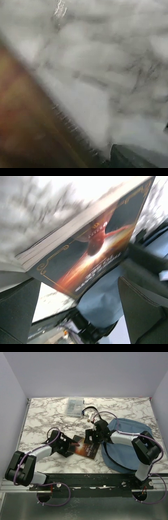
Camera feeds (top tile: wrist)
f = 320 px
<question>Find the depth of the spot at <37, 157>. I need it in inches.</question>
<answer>Depth: 6.2 inches.</answer>
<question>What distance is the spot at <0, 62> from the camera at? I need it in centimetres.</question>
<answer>It's 15.9 centimetres away.</answer>
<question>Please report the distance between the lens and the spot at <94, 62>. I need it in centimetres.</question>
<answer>Around 15.1 centimetres.</answer>
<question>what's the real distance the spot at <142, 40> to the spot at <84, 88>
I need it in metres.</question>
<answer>Roughly 0.033 metres in a straight line.</answer>
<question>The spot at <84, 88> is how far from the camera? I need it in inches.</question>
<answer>It's 6.0 inches away.</answer>
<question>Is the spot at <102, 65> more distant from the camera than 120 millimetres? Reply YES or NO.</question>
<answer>YES</answer>
